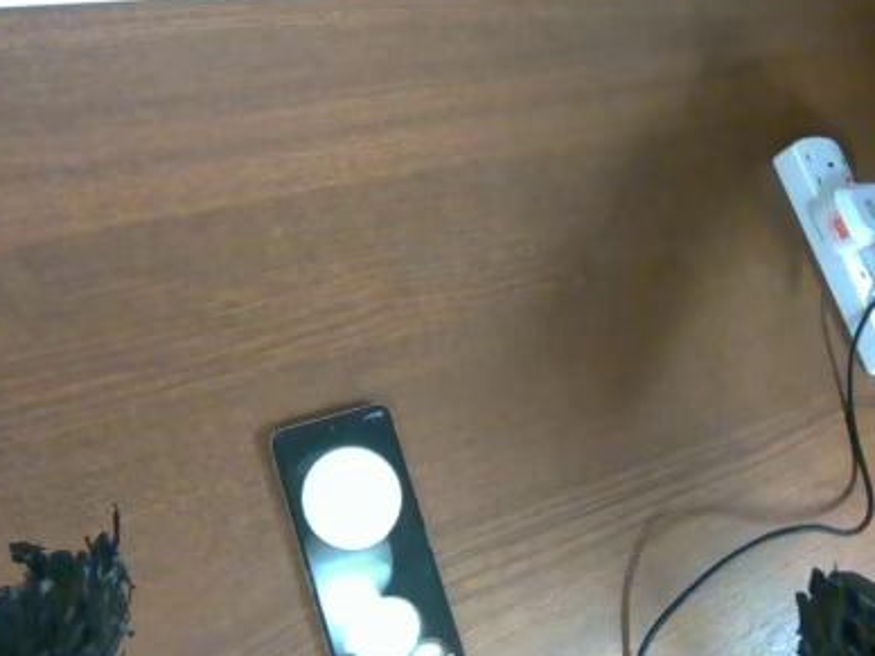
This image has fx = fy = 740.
how much do we translate the arm in the plane perpendicular to the gripper's axis to target the phone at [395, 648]
Lining up the fingers on the phone means moving them 0.045 meters left and 0.251 meters down.

How far forward along the gripper's axis does the phone sit relative to the gripper's fingertips?
The axial distance from the jaws to the phone is 0.214 meters.

